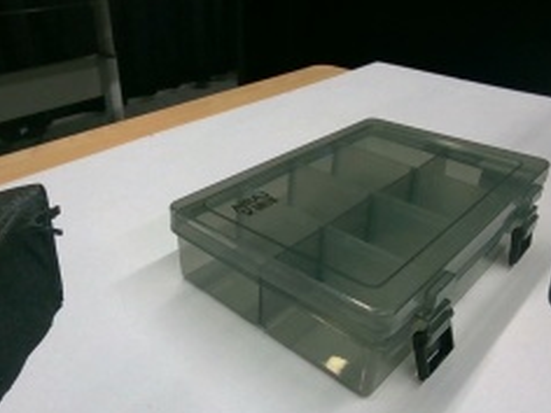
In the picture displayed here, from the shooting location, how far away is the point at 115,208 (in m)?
0.35

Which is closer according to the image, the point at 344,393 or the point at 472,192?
the point at 344,393

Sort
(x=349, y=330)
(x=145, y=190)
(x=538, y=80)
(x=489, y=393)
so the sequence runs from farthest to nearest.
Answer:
1. (x=538, y=80)
2. (x=145, y=190)
3. (x=489, y=393)
4. (x=349, y=330)

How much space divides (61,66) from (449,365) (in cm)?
186.4

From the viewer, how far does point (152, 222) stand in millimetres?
341

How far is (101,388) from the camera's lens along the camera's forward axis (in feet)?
0.71

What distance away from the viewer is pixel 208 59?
114.14 inches

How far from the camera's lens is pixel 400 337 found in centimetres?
20.5

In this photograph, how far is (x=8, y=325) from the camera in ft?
0.23

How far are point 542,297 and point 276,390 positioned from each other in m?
0.16

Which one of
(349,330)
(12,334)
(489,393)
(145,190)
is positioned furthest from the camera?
(145,190)

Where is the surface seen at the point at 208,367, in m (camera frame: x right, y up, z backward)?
(-0.031, -0.074, -0.230)

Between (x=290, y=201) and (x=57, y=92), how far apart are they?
1.72m

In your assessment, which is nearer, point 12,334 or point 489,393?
point 12,334

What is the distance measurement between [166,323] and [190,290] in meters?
0.03

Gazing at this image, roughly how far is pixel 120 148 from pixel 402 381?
32.3cm

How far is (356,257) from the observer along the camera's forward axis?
0.816 ft

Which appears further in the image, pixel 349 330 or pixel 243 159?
pixel 243 159

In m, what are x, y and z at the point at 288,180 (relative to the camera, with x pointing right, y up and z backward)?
(0.008, 0.017, -0.332)

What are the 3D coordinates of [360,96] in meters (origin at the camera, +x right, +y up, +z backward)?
(0.101, 0.129, -0.606)

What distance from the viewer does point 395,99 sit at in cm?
59.8

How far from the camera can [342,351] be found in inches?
8.46

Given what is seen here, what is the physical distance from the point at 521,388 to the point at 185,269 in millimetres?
176
